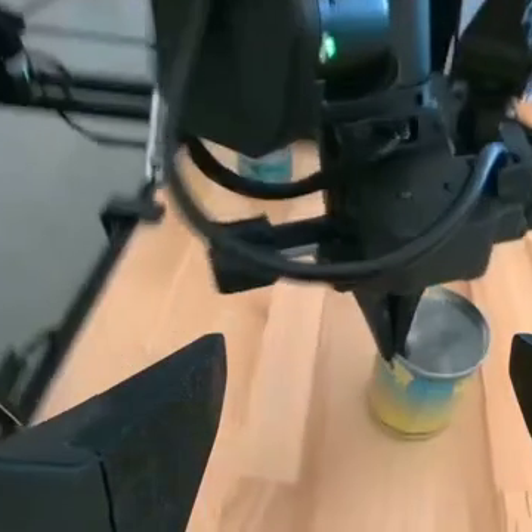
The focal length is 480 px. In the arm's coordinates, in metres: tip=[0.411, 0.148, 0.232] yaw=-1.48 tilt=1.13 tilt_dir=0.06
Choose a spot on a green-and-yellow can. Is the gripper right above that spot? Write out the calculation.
Green-and-yellow can: pixel (417, 383)
Where the gripper would land: below the picture
Error right in the picture ≈ 0.057 m
Error up in the picture ≈ 0.096 m
Picture right, in the arm's axes = (cos(yaw), sin(yaw)) = (cos(-1.48), sin(-1.48)) = (0.091, -0.996)
Picture up, in the arm's axes = (-sin(yaw), cos(yaw)) = (0.996, 0.091)
Move = error right × picture right + error up × picture up = 0.057 × (0.091, -0.996) + 0.096 × (0.996, 0.091) = (0.101, -0.048) m
Goal = tip + move = (0.411, 0.148) + (0.101, -0.048) = (0.512, 0.100) m
Length of the move = √(0.101² + (-0.048)²) = 0.112 m
Lined up (within 0.02 m)? 0.112 ≥ 0.02, so no
